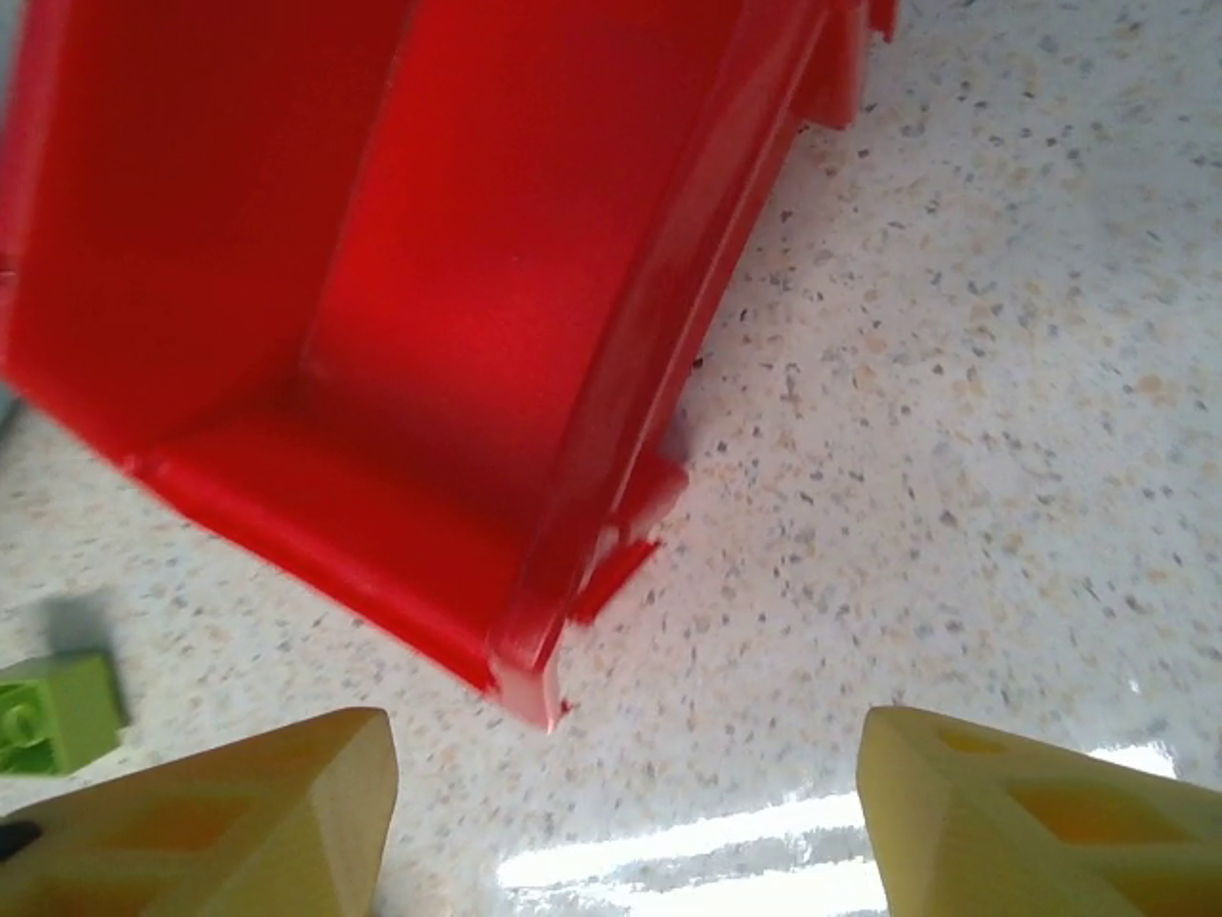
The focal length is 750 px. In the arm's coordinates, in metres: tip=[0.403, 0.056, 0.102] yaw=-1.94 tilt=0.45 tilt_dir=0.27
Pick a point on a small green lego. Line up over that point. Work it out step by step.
Small green lego: pixel (58, 713)
Going straight down, the gripper lands at: (728, 573)
Gap right in the image ≈ -0.198 m
Gap up in the image ≈ -0.051 m
Image right, in the arm's axes = (cos(yaw), sin(yaw)) = (cos(-1.94), sin(-1.94)) = (-0.361, -0.933)
Image up, in the arm's axes = (-sin(yaw), cos(yaw)) = (0.933, -0.361)
Move = gap right · image right + gap up · image up = -0.198 · (-0.361, -0.933) + (-0.051) · (0.933, -0.361) = (0.024, 0.203) m
Goal = tip + move = (0.403, 0.056) + (0.024, 0.203) = (0.427, 0.259) m
Length of the move = √(0.024² + 0.203²) = 0.204 m
Already lined up (within 0.02 m)? 0.204 ≥ 0.02, so no
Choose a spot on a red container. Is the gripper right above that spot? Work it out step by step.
Red container: pixel (384, 287)
Going straight down, the gripper lands at: (728, 573)
Gap right in the image ≈ -0.088 m
Gap up in the image ≈ 0.071 m
Image right, in the arm's axes = (cos(yaw), sin(yaw)) = (cos(-1.94), sin(-1.94)) = (-0.361, -0.933)
Image up, in the arm's axes = (-sin(yaw), cos(yaw)) = (0.933, -0.361)
Move = gap right · image right + gap up · image up = -0.088 · (-0.361, -0.933) + 0.071 · (0.933, -0.361) = (0.098, 0.056) m
Goal = tip + move = (0.403, 0.056) + (0.098, 0.056) = (0.501, 0.112) m
Length of the move = √(0.098² + 0.056²) = 0.113 m
Lined up (within 0.02 m)? 0.113 ≥ 0.02, so no
